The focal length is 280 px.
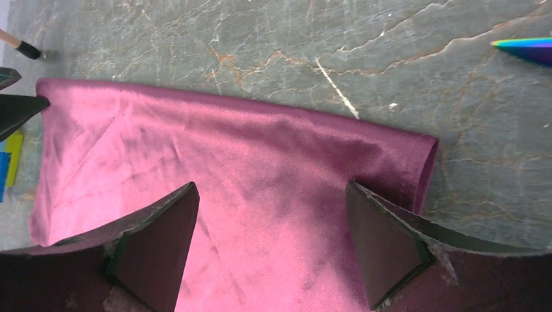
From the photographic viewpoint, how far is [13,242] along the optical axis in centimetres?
47.3

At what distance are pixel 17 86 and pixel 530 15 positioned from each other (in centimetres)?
68.4

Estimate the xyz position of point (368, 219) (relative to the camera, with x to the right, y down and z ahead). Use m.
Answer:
(0.038, 0.025, 0.114)

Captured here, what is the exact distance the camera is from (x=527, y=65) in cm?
11.6

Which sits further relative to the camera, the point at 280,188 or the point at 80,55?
the point at 80,55

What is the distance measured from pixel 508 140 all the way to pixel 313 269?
115 mm

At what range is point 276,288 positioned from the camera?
0.178 m

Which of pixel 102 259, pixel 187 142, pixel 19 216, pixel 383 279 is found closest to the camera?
pixel 102 259

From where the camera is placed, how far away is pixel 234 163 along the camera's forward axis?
202 millimetres

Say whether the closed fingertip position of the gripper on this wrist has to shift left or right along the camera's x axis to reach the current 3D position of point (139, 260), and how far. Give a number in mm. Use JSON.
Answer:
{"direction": "left", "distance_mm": 39}

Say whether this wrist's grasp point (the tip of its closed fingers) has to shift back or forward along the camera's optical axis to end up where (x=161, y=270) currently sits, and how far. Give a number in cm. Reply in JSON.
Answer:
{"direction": "back", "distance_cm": 4.9}

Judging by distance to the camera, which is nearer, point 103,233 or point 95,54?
point 103,233

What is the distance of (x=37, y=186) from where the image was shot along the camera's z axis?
0.422 m

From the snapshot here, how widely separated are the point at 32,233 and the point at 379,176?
51.5 cm

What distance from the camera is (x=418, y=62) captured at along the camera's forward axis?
0.139 meters

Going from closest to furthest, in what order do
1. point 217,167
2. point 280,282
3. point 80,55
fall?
point 280,282, point 217,167, point 80,55

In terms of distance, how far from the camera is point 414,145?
132mm

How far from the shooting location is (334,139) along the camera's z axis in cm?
15.7

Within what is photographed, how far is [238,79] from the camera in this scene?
0.671 feet

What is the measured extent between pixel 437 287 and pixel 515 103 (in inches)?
3.82

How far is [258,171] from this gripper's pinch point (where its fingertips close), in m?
0.043

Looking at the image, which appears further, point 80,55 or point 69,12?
point 69,12

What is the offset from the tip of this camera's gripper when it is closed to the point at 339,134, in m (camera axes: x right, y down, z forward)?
(0.037, -0.029, 0.005)

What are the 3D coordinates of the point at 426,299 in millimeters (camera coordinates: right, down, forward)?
(39, 36, 71)

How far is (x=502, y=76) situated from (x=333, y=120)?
77 mm

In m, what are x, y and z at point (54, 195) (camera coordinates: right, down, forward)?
(-0.303, 0.053, 0.384)

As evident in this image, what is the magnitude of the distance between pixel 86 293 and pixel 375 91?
145 mm
